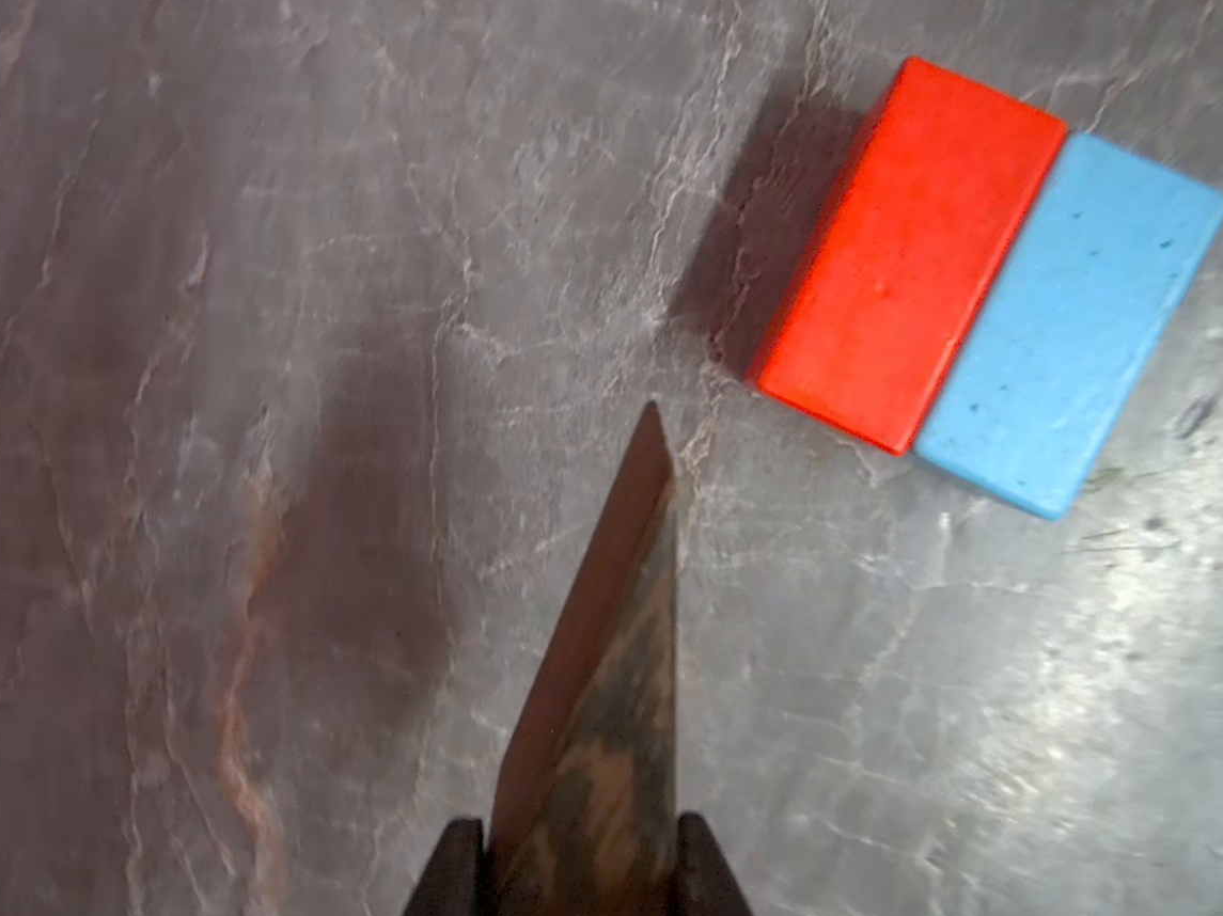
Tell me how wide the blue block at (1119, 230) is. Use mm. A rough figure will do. 28
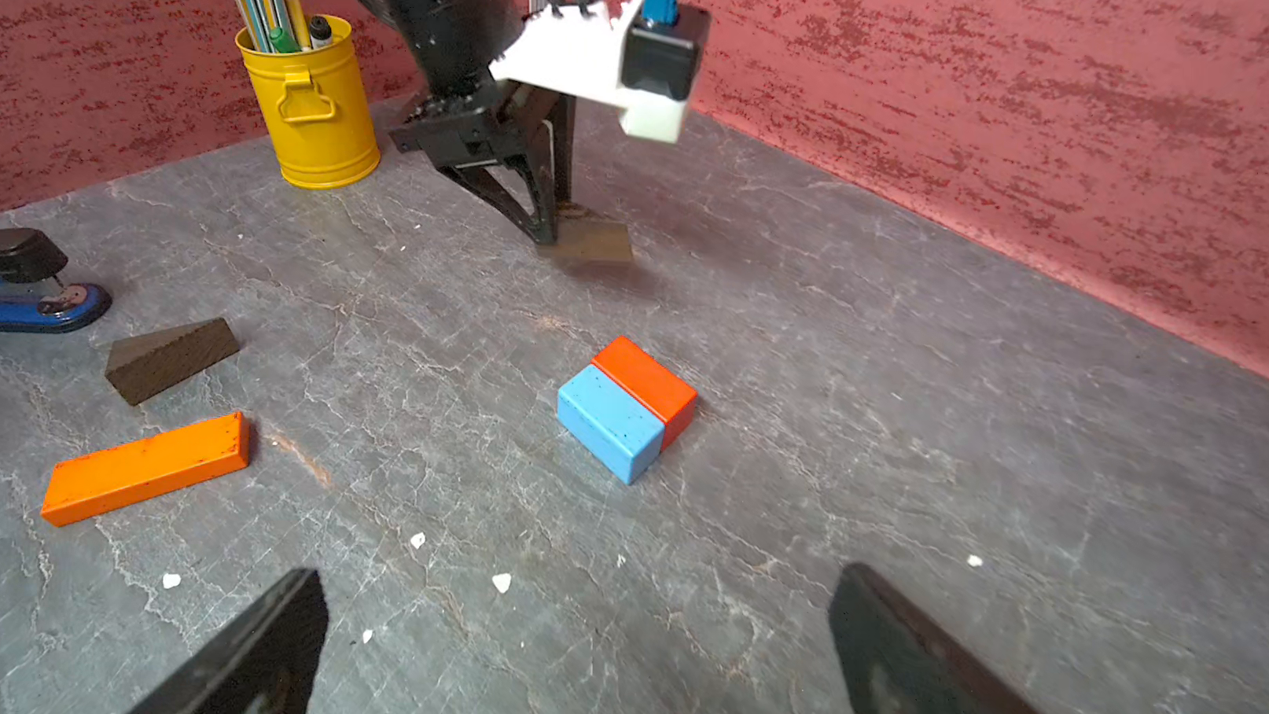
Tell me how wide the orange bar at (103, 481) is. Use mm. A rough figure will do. 30
